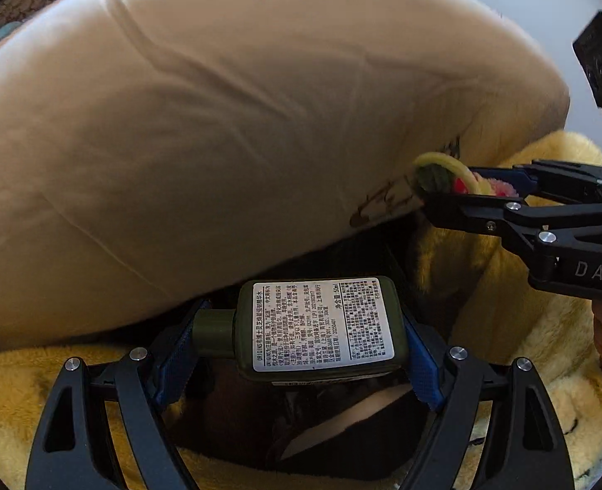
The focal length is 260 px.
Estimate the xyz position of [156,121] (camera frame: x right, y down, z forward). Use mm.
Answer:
(-49, -41, 70)

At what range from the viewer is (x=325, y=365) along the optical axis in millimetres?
77

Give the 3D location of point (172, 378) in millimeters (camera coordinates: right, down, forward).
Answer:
(-41, 43, 67)

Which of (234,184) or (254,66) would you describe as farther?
(234,184)

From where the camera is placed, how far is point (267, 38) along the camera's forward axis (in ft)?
0.22

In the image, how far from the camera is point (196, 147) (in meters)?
0.09

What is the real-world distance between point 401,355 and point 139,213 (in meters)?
0.12

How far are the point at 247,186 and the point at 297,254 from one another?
0.12 m

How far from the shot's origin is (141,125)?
6.8 centimetres

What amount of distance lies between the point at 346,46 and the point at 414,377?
129mm

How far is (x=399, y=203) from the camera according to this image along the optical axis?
24.0 cm

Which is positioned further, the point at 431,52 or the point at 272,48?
the point at 431,52

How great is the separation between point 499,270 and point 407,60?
0.21 metres

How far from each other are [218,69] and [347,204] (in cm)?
13.8

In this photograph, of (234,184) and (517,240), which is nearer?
(517,240)

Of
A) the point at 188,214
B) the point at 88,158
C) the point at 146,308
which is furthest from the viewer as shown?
the point at 146,308

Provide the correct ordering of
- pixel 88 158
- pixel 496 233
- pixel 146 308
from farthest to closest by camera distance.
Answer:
1. pixel 146 308
2. pixel 496 233
3. pixel 88 158

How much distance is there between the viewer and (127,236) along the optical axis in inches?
3.95

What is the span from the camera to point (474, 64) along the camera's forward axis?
4.16 inches

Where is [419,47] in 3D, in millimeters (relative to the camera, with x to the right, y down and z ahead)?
(59, -97, 89)

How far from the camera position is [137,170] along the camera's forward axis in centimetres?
7.8

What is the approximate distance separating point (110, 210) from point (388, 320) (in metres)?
0.12

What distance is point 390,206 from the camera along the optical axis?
23.6 centimetres
